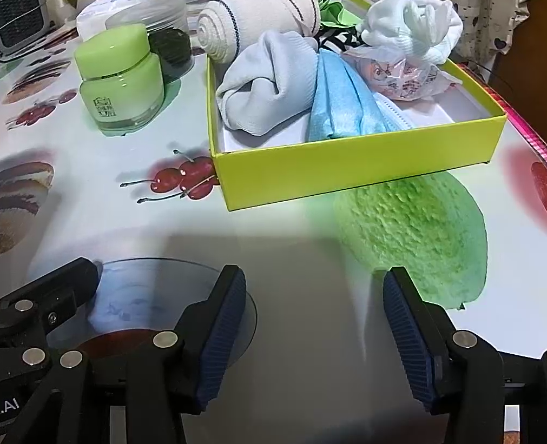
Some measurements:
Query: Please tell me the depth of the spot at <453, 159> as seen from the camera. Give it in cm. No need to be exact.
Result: 15 centimetres
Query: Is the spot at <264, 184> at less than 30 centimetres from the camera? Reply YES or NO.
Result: YES
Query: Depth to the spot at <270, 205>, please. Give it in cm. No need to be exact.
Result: 16 centimetres
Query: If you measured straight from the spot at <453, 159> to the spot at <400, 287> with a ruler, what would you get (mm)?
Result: 91 millimetres
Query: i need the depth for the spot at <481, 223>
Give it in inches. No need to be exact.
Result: 5 inches
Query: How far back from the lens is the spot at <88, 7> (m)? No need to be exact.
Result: 0.25 metres
